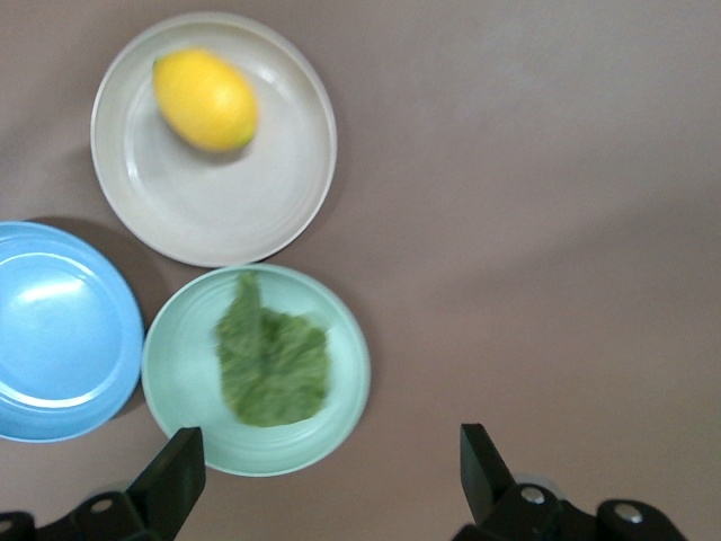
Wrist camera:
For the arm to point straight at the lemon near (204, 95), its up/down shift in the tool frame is 171 millimetres up.
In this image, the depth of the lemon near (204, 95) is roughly 318 millimetres.
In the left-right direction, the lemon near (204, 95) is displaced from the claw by 104 millimetres to the left.
